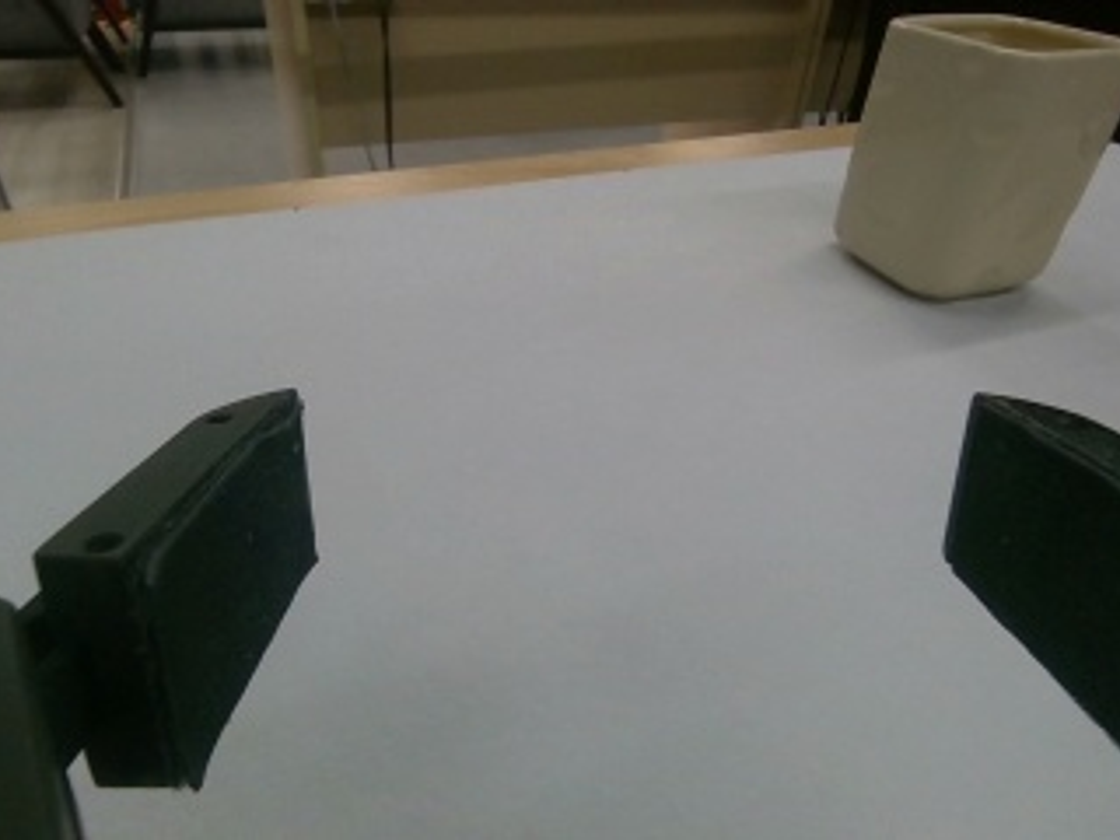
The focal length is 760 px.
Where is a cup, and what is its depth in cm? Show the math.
Position in the image: (985, 148)
Endpoints: (863, 119), (1085, 185)
Span in pixels = √((1085 - 863)² + (185 - 119)²) = 232 px
Actual span ≈ 9.8 cm
Distance = focal length · actual span / span in pixels = 760 · 9.8 / 232 = 32.1 cm
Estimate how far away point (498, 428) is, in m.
0.266
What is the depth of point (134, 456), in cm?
24.5
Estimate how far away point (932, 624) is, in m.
0.206
